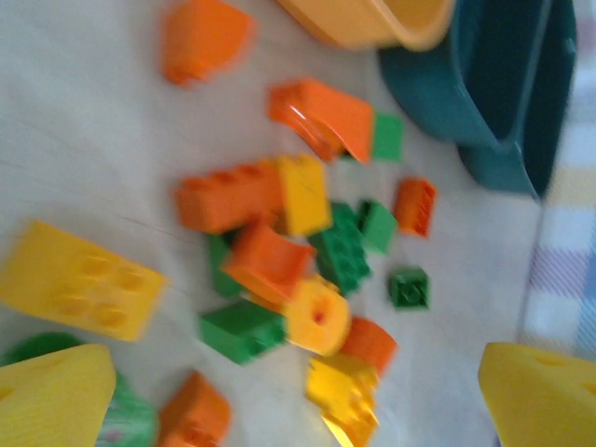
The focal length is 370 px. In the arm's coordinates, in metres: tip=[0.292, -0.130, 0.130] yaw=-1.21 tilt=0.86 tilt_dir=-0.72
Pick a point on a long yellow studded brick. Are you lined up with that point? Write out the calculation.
Long yellow studded brick: pixel (78, 279)
Where the gripper would land if it went straight down: (143, 294)
Offset right in the image ≈ -0.025 m
Offset up in the image ≈ 0.010 m
Image right, in the arm's axes = (cos(yaw), sin(yaw)) = (cos(-1.21), sin(-1.21)) = (0.353, -0.936)
Image up, in the arm's axes = (-sin(yaw), cos(yaw)) = (0.936, 0.353)
Move = offset right × image right + offset up × image up = -0.025 × (0.353, -0.936) + 0.010 × (0.936, 0.353) = (0.001, 0.027) m
Goal = tip + move = (0.292, -0.130) + (0.001, 0.027) = (0.293, -0.103) m
Length of the move = √(0.001² + 0.027²) = 0.027 m
Lined up (within 0.02 m)? 0.027 ≥ 0.02, so no
